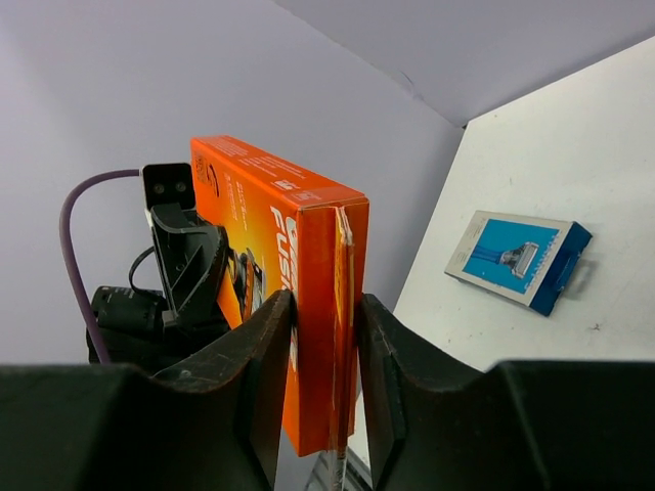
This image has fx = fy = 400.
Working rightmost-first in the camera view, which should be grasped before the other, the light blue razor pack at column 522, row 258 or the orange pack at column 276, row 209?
the light blue razor pack

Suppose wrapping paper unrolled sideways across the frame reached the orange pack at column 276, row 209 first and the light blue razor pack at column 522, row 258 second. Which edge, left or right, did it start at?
left

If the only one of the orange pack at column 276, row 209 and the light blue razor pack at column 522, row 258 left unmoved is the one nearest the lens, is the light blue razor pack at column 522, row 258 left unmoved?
no

